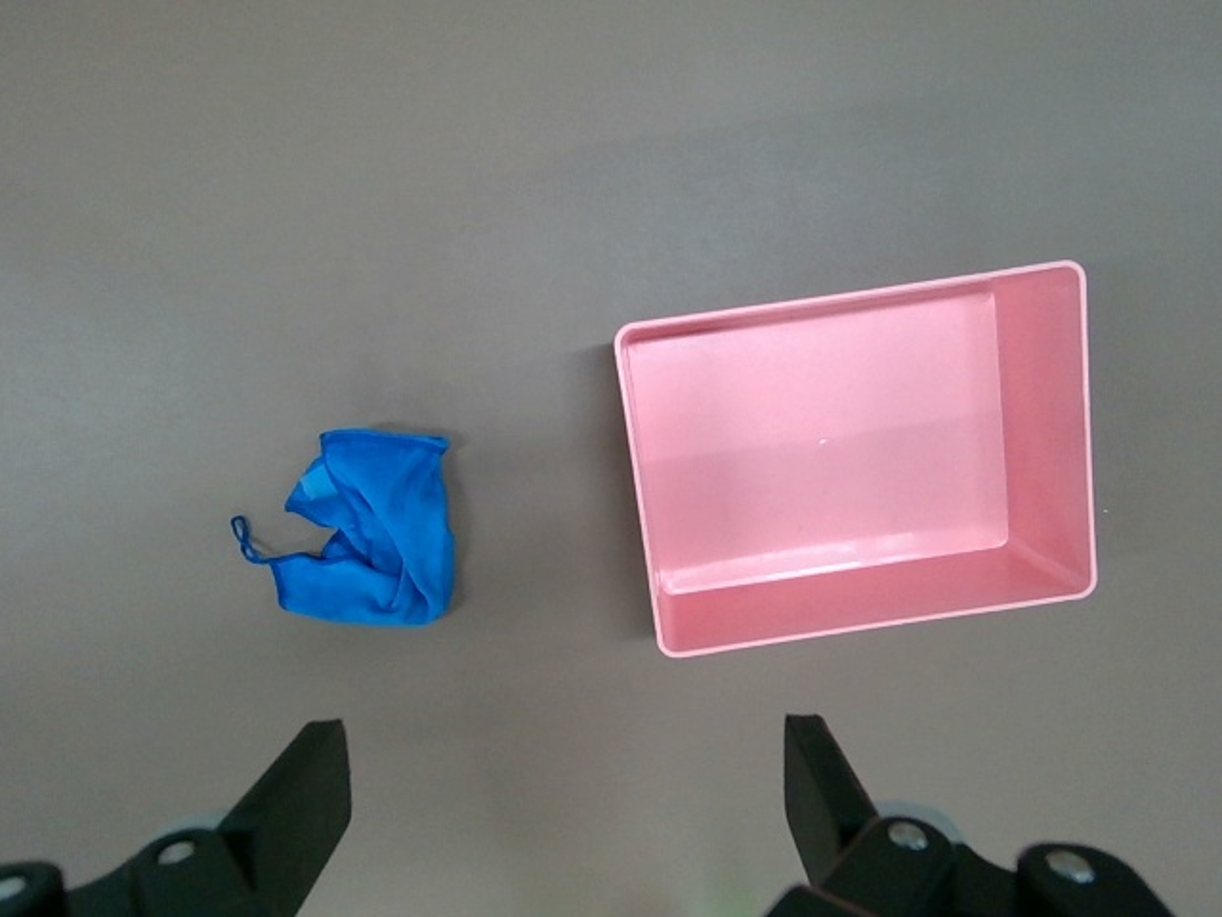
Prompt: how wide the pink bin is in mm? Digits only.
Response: 334

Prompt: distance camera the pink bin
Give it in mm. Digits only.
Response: 611

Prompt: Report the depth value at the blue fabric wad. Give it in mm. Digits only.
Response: 582

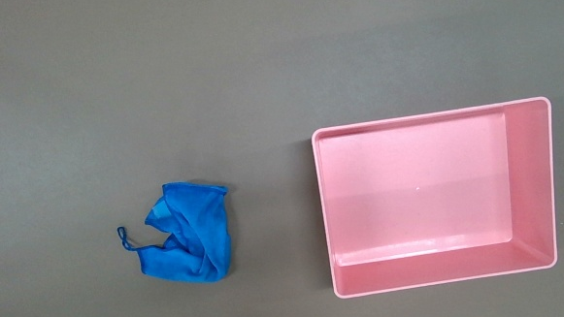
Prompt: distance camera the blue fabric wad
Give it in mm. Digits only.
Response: 614

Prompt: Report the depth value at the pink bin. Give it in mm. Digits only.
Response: 612

